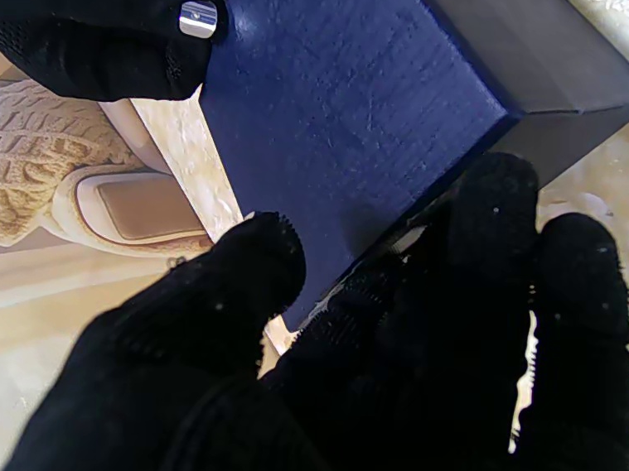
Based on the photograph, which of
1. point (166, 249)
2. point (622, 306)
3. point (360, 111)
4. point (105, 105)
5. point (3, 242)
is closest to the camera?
point (622, 306)

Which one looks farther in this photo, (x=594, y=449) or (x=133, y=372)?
(x=594, y=449)

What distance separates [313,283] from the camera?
160 mm

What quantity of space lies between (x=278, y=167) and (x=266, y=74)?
34 mm

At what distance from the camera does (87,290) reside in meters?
0.41

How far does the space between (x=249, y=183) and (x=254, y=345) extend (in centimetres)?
11.2

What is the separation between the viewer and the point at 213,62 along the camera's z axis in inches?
7.92

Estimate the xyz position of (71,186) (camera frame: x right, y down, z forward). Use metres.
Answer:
(-0.248, -0.050, 0.462)

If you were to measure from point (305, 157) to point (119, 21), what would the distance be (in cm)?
10.3

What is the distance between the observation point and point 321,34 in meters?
0.14

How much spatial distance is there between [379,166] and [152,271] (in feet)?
1.28

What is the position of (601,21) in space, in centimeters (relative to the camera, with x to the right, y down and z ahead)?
(10.4, -7.8, 16.1)

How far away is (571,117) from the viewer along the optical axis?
0.364 feet

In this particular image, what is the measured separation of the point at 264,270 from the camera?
0.288ft

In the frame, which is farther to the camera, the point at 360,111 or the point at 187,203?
the point at 187,203

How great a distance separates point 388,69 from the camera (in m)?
0.12

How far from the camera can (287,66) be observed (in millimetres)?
152

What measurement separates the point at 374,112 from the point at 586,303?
0.225 feet

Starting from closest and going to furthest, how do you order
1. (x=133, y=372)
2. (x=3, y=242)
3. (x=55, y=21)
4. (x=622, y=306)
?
(x=133, y=372) < (x=622, y=306) < (x=55, y=21) < (x=3, y=242)

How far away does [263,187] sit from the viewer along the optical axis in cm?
17.6

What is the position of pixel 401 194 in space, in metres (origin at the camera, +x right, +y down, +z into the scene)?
(0.023, -0.011, 0.120)
